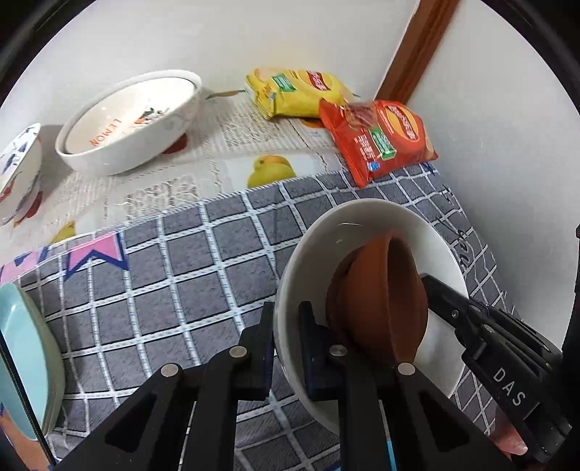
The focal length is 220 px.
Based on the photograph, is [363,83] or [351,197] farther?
[363,83]

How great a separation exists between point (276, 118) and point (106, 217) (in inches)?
10.18

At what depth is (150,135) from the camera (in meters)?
0.158

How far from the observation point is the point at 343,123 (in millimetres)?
227

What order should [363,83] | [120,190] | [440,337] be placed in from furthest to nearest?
[363,83] → [120,190] → [440,337]

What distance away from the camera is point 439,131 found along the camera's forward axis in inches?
14.34

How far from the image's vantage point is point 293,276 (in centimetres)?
8.9

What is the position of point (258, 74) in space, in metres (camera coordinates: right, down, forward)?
(-0.042, -0.265, 0.253)

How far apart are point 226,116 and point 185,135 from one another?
6.8cm

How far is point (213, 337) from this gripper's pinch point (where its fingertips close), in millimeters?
66

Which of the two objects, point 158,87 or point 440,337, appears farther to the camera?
point 158,87

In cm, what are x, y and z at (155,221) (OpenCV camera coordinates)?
(-12.1, -2.8, 17.9)

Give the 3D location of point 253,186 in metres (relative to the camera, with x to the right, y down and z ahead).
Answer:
(-0.033, -0.066, 0.215)

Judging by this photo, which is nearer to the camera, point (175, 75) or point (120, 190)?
point (120, 190)

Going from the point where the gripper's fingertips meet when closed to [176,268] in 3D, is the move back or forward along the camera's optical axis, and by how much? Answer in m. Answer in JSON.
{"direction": "forward", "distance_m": 0.038}

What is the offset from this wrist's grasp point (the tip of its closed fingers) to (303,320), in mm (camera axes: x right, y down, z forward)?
(8, -5, -37)

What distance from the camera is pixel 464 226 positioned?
24.8cm

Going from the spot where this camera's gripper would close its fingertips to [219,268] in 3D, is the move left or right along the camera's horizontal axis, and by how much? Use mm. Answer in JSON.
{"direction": "left", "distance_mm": 54}

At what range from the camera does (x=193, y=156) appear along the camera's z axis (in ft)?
0.740

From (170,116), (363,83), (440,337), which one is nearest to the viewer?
(440,337)

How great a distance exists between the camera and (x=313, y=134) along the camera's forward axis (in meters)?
0.281

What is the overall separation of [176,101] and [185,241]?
0.210 m

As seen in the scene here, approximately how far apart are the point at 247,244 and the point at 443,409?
177 millimetres

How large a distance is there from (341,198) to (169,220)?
175mm

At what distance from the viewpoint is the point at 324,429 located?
134 mm

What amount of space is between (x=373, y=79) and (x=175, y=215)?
529mm

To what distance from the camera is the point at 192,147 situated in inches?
9.16
